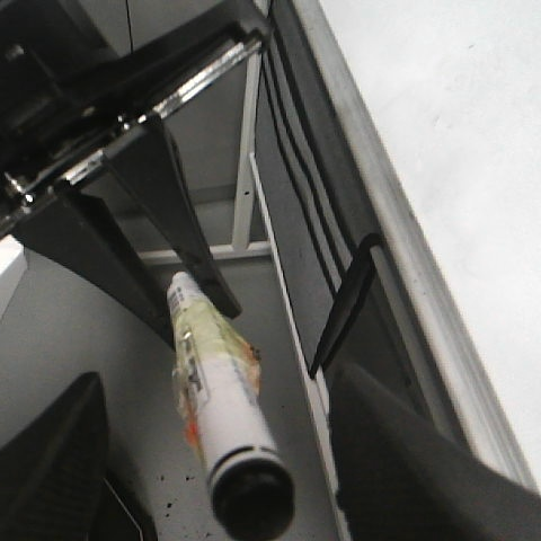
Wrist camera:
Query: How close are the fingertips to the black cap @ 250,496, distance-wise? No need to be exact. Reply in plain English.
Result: The Euclidean distance from the gripper fingertips to the black cap @ 250,496 is 3 cm.
